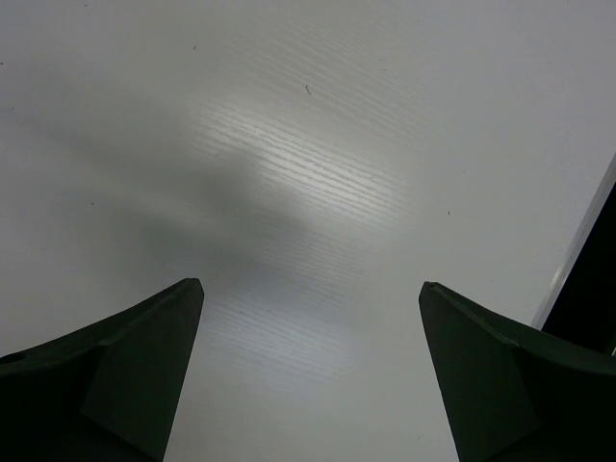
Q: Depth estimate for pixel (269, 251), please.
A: Approximately 26.4 centimetres.
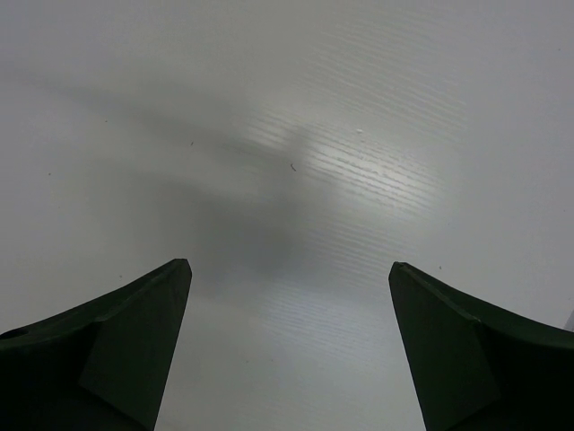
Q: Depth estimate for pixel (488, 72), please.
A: Approximately 24.5 centimetres.
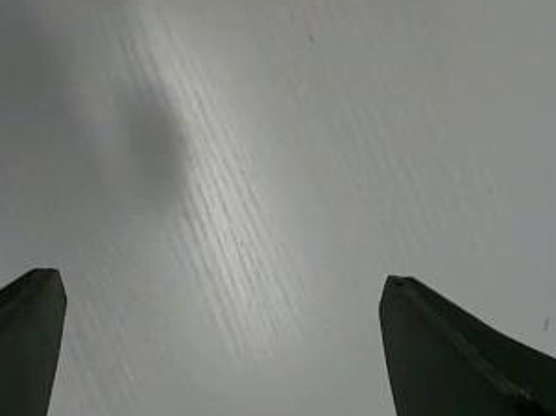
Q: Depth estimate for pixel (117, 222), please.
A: Approximately 29.5 centimetres.
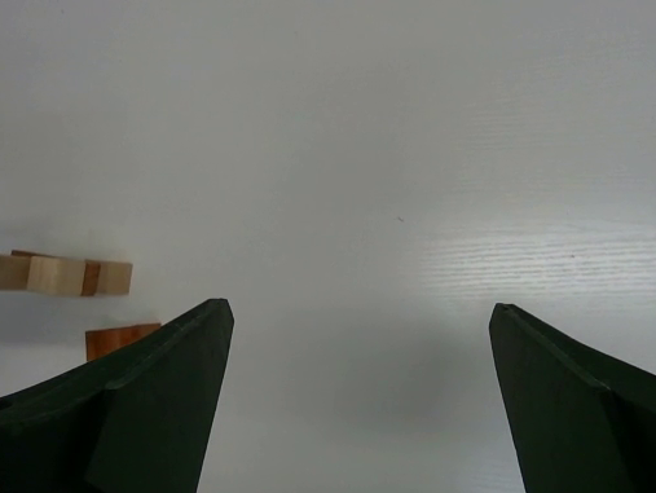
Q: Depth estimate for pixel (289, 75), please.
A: Approximately 46.5 centimetres.
